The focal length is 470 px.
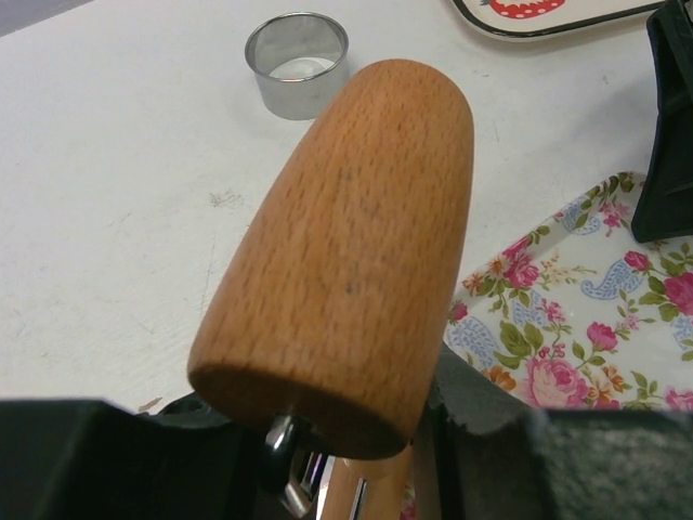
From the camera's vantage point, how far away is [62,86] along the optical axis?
0.378m

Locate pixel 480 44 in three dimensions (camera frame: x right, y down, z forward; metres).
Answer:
(0.103, -0.166, 0.354)

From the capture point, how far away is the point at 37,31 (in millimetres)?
415

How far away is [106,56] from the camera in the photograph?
389 mm

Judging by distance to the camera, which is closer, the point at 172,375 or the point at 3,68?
the point at 172,375

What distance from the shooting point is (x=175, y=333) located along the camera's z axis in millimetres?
267

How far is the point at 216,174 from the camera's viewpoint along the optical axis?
1.045 feet

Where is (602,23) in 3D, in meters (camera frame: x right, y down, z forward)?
(0.191, -0.177, 0.334)

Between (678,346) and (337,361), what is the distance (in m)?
0.244

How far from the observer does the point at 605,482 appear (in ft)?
0.093

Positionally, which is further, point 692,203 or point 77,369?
point 77,369

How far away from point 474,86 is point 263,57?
0.504ft

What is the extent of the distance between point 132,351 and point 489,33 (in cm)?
31.7

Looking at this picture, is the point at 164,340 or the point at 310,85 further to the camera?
the point at 310,85

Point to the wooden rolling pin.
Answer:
(345,249)

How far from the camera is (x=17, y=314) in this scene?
284 millimetres

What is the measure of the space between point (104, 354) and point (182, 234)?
81 mm

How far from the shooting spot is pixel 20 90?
14.94 inches
